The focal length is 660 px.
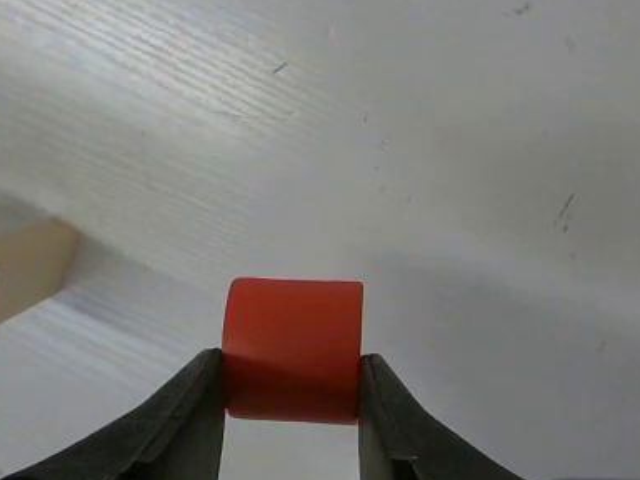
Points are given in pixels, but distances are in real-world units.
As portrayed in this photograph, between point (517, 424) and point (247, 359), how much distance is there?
14.8cm

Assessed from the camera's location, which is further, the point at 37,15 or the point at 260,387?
the point at 37,15

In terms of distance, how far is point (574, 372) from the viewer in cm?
25.1

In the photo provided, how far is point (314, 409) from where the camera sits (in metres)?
0.155

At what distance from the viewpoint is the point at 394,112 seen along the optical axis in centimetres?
24.1

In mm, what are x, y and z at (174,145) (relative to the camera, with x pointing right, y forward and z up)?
(-55, 250, 35)

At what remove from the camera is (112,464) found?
80 mm

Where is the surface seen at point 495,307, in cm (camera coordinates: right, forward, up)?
(6.7, 24.9, -2.6)

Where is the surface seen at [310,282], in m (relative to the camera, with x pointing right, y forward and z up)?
(-0.002, 0.165, -0.011)

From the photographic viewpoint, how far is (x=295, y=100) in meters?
0.243

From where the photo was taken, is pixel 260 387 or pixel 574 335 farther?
pixel 574 335

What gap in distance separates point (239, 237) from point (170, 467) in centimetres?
16.8

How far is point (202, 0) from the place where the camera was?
24.0 cm

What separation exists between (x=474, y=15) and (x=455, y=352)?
124 mm

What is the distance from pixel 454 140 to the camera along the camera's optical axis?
9.48 inches

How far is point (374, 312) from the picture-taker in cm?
25.3

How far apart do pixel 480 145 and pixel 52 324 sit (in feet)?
0.601

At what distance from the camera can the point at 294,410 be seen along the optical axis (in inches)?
6.11

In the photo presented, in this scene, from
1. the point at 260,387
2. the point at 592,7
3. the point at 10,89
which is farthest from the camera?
the point at 10,89

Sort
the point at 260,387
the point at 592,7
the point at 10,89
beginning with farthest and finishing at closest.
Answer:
the point at 10,89 → the point at 592,7 → the point at 260,387

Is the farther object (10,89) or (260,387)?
(10,89)

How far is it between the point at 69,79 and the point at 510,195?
170 millimetres

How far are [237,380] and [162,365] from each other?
122 mm
